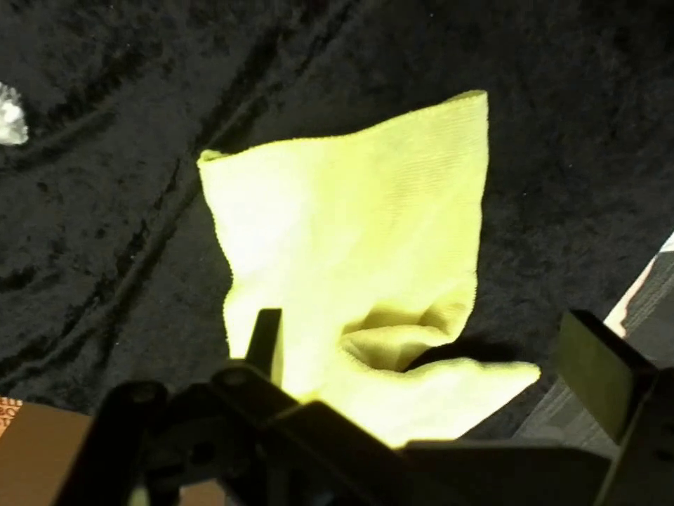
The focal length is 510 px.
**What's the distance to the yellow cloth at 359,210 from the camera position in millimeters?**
261

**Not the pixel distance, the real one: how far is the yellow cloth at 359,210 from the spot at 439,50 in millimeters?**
84

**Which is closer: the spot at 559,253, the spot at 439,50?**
spot at 439,50

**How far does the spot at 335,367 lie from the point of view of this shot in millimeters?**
286

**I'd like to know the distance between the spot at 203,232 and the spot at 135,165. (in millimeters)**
51

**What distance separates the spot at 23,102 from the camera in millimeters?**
255

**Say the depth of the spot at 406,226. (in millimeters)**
268

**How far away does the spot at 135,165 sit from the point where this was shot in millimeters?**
272

